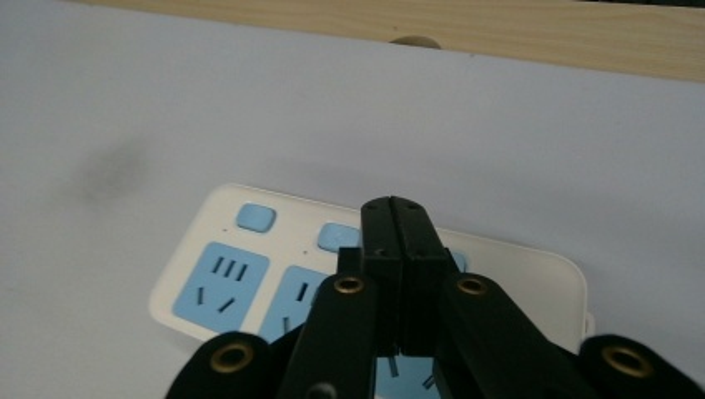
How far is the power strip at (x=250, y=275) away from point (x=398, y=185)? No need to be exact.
9 cm.
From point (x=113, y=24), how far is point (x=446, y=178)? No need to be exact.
36 cm.
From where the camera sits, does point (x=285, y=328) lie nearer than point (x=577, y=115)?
Yes.
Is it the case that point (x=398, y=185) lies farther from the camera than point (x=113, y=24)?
No.
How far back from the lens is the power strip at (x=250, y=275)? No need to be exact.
15 cm.
